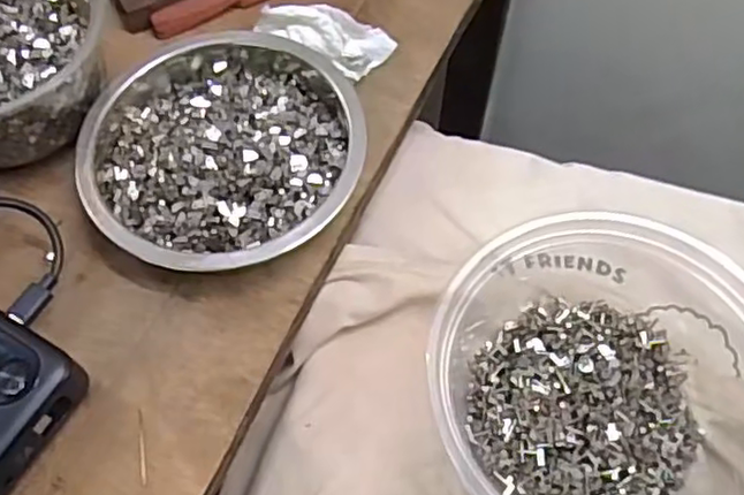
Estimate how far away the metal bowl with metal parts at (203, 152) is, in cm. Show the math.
Edge pixels: (75, 152), (367, 152)
True size: about 13.0 cm
Apparent size = 367 - 75 = 292 px
Focal length: about 720 px
Distance = focal length * true size / apparent size = 720 * 13.0 / 292 = 32.1 cm
